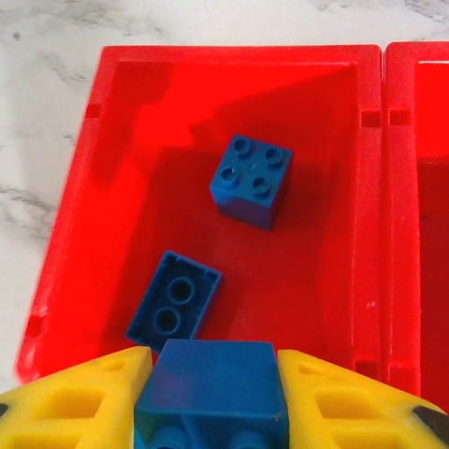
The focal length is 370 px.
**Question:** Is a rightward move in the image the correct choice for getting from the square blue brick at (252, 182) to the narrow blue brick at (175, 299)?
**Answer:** no

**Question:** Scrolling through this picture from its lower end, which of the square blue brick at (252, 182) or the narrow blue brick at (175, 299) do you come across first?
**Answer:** the narrow blue brick

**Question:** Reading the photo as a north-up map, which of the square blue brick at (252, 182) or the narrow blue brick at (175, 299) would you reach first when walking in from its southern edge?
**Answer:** the narrow blue brick

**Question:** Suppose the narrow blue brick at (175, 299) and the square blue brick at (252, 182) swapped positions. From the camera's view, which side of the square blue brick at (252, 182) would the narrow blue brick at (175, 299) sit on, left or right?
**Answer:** right

